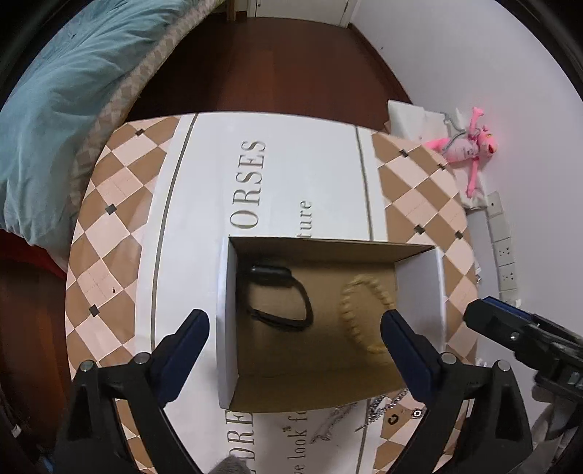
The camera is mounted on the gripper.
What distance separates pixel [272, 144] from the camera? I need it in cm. 25.0
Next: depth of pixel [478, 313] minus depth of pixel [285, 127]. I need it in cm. -16.7
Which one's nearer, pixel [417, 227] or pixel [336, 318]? pixel [336, 318]
